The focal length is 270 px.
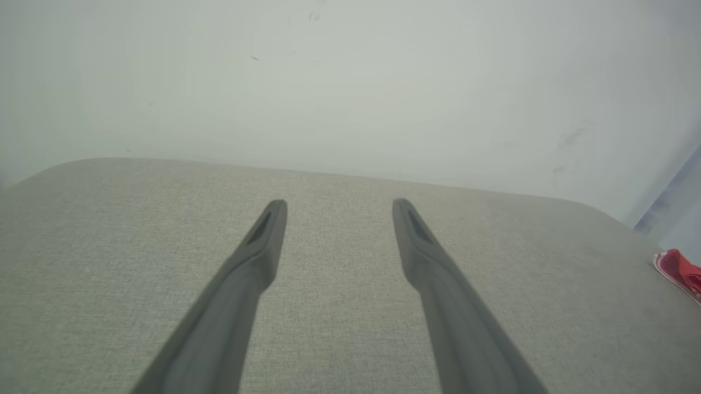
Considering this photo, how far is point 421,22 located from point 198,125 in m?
0.513

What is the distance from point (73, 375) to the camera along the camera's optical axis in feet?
0.511

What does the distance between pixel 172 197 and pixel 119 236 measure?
82 millimetres

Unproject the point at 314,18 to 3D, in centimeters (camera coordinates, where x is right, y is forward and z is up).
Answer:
(-7.0, 51.0, 32.4)

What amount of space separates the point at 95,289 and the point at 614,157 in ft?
3.815

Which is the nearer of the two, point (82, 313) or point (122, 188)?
point (82, 313)

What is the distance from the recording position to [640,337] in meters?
0.267

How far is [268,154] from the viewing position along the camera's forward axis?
61.6 centimetres

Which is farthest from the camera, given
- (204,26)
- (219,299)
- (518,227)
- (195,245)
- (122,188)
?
(204,26)

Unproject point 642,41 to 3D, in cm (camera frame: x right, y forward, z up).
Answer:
(72.1, 61.7, 36.0)

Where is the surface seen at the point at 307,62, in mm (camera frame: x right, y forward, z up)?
(-88, 543, 253)

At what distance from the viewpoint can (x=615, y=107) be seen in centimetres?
69.7

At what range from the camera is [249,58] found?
1.718 feet

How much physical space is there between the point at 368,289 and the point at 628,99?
35.99 inches

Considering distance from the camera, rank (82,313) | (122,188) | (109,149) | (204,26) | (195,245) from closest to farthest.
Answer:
(82,313), (195,245), (122,188), (204,26), (109,149)

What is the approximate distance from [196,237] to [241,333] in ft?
0.829

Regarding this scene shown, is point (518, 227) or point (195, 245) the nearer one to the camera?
point (195, 245)

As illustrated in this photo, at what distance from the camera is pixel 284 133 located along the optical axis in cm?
60.0

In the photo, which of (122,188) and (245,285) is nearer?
(245,285)

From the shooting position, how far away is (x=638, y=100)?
0.694 metres

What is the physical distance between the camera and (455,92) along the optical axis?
0.617m

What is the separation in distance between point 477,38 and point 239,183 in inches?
22.24

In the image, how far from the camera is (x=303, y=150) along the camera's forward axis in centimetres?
62.4
